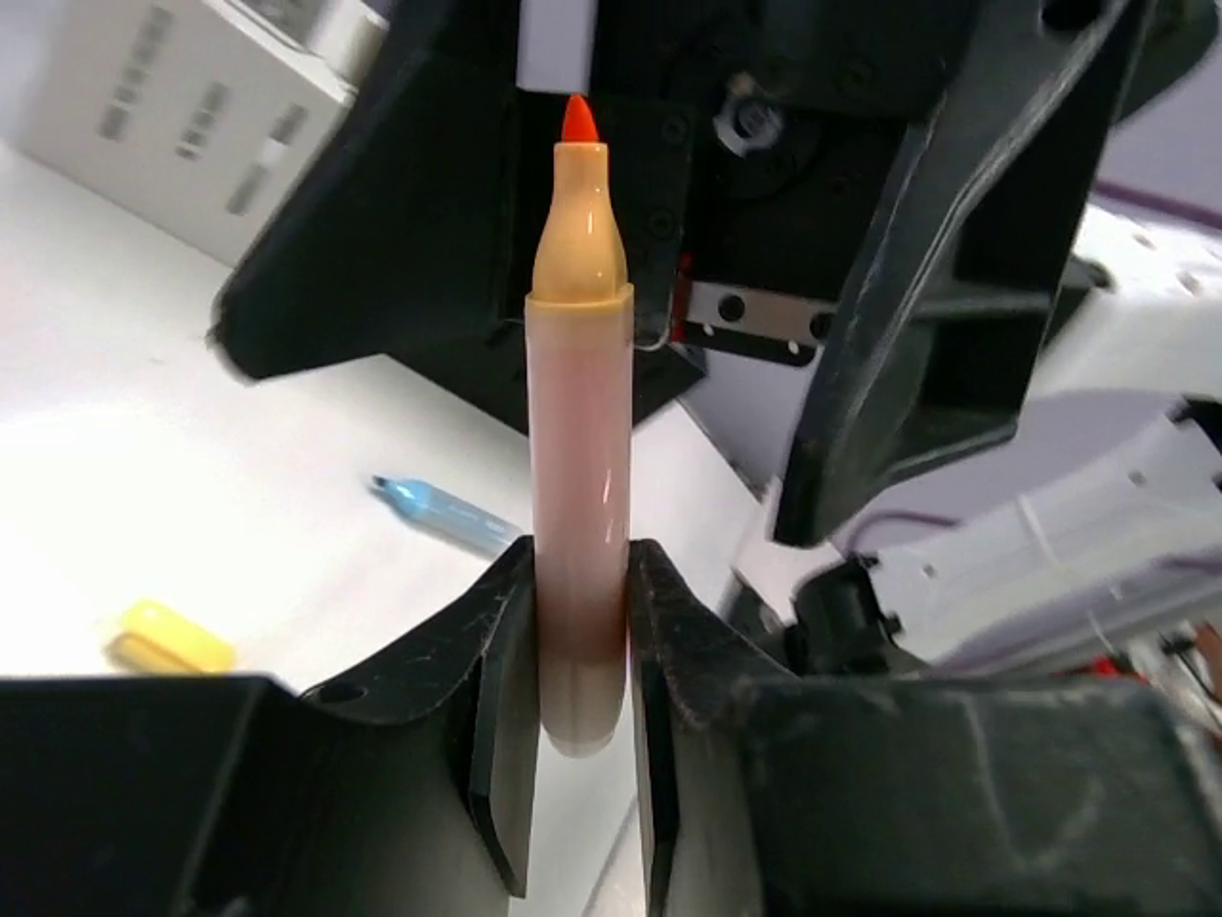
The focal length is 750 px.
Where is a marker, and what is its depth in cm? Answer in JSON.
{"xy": [579, 304], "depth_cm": 10.0}
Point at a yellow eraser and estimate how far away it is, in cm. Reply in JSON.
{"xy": [159, 640], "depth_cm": 28.8}
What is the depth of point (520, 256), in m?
0.170
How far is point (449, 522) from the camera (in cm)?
43.5
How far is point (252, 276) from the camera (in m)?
0.113
